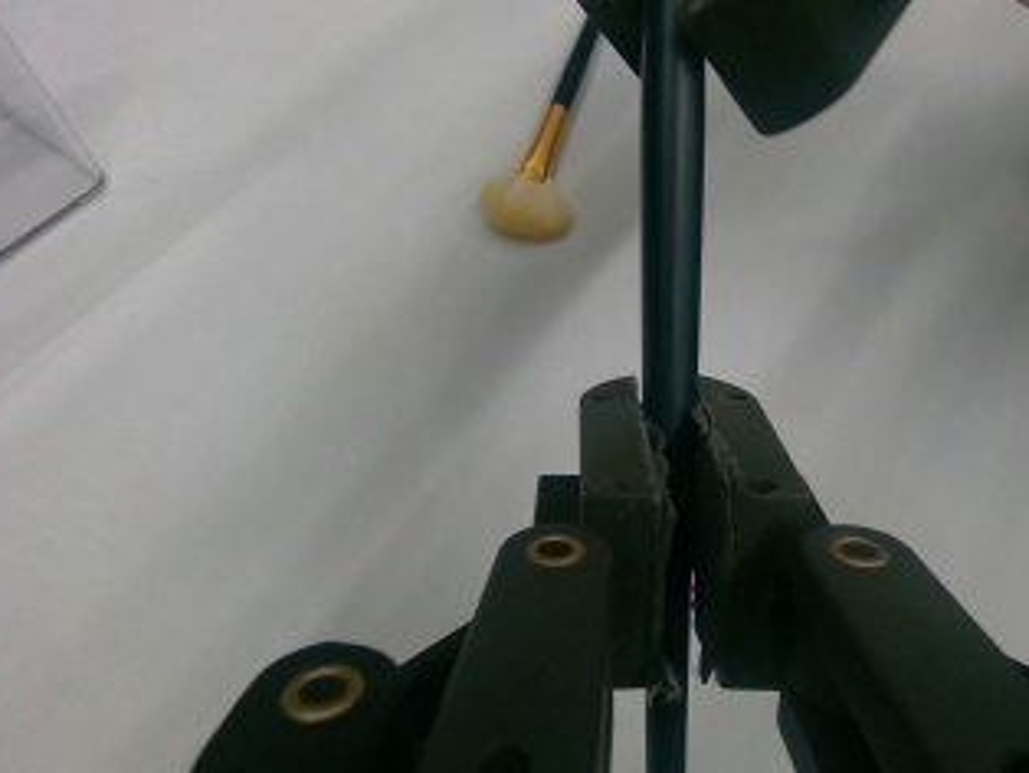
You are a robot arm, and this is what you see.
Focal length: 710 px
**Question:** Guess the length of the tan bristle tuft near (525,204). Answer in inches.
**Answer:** 1.0

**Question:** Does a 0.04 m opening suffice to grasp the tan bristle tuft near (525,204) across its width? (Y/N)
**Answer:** Y

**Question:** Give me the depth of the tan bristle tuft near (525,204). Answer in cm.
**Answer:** 22.1

